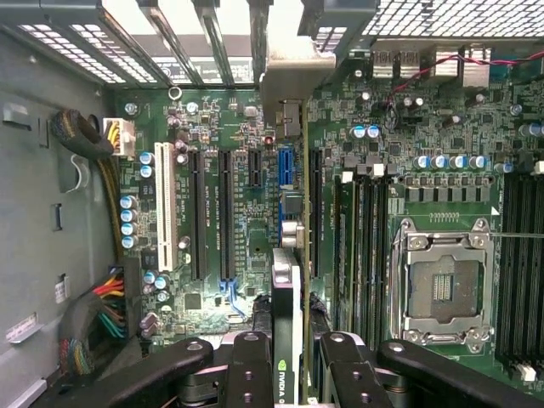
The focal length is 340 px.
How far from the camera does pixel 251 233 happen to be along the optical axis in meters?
0.238

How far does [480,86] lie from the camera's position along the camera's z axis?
206 mm

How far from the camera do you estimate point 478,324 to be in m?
0.245

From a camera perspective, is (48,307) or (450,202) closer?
(48,307)

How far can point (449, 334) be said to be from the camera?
246 millimetres

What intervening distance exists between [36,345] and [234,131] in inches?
6.46

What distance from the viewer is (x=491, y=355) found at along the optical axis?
251 mm

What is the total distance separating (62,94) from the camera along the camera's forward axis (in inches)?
7.03

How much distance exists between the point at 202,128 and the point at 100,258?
0.360ft

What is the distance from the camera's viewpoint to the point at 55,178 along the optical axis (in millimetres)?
173

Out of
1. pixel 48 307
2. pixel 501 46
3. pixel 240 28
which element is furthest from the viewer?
pixel 501 46

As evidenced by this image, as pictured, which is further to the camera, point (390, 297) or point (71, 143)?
point (390, 297)

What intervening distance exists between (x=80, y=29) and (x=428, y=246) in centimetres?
24.0

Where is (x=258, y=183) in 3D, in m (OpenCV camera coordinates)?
(-0.009, -0.017, 0.230)

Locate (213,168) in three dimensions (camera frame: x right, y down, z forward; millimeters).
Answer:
(-40, -27, 233)

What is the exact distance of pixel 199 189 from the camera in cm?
23.2

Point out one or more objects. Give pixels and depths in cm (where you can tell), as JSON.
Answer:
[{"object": "gpu", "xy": [287, 289]}, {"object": "motherboard", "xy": [212, 120], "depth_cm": 23.1}]

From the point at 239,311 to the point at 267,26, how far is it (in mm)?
182
